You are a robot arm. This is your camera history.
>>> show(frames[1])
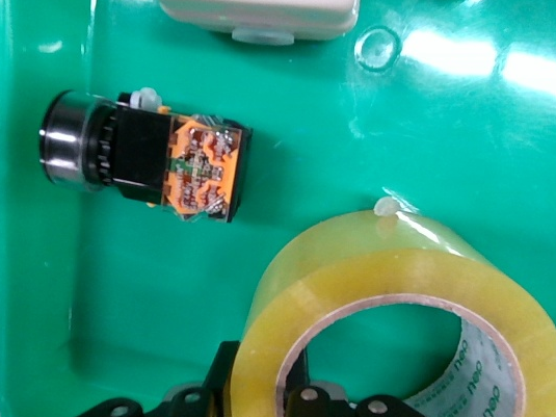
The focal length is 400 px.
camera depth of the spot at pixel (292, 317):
12.2 cm
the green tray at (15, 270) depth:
15.2 cm
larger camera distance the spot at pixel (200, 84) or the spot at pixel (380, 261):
the spot at pixel (200, 84)
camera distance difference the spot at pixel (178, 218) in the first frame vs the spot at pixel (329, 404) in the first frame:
5.7 cm
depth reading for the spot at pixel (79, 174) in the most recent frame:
13.7 cm
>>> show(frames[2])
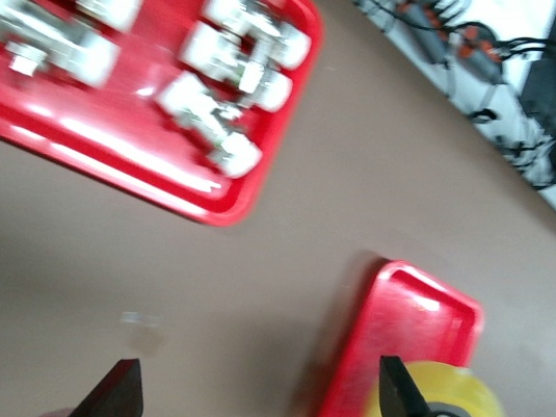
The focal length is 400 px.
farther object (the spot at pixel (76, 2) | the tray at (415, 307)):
the tray at (415, 307)
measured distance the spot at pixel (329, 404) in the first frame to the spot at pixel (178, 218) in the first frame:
9.5 cm
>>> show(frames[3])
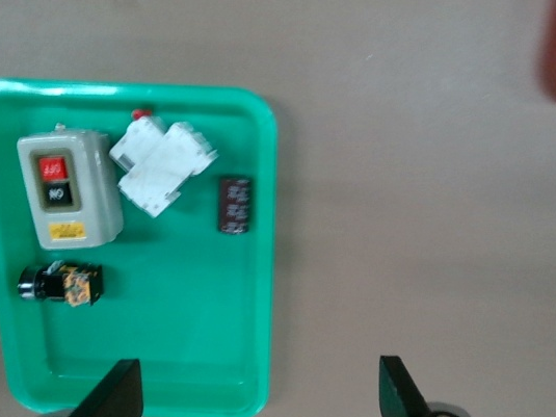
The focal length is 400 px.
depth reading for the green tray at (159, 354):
43.2 cm
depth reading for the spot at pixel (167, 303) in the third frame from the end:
18.1 cm
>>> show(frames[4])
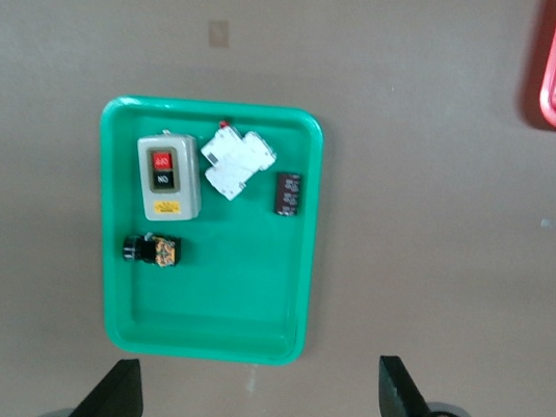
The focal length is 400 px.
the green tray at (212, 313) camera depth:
55.4 cm
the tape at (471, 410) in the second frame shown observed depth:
31.2 cm
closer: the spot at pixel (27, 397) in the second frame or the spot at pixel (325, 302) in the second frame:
the spot at pixel (27, 397) in the second frame
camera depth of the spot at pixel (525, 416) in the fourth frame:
56.4 cm
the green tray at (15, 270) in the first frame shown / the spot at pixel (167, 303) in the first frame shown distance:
6.0 cm
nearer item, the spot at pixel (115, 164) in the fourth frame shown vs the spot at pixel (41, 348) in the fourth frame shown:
the spot at pixel (115, 164) in the fourth frame shown
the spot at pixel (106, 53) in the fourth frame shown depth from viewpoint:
48.8 cm
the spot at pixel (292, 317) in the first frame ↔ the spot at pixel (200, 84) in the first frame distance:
9.4 cm
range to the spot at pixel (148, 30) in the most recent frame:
47.9 cm
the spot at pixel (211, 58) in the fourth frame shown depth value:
48.2 cm
